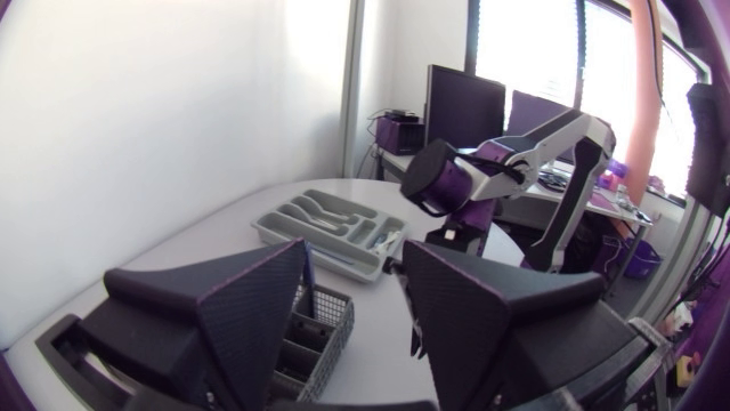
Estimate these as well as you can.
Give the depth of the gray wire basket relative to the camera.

about 34.8 cm

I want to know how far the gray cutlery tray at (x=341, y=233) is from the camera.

about 69.7 cm

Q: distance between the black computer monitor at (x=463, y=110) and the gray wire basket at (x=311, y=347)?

about 139.6 cm

